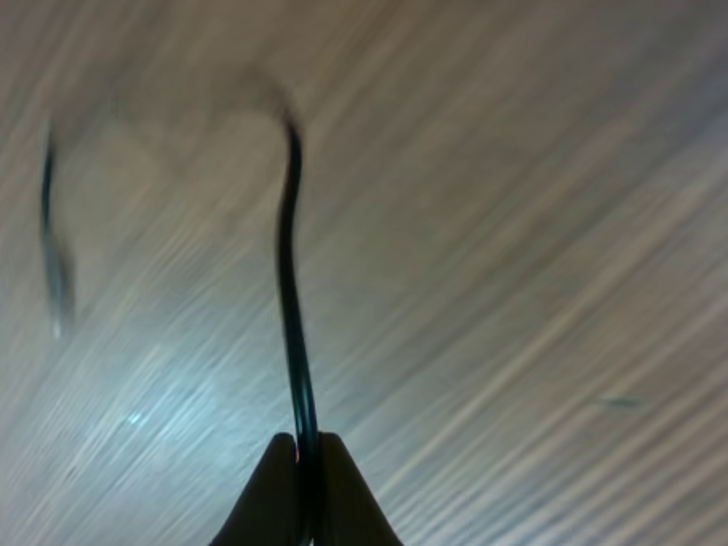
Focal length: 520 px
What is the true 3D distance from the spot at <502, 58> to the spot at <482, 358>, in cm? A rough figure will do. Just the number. 12
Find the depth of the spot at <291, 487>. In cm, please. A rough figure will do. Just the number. 7
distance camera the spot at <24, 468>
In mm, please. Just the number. 297
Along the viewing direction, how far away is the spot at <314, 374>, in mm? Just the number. 243
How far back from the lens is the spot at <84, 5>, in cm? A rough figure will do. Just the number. 25
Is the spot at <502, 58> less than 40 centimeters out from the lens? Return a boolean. True
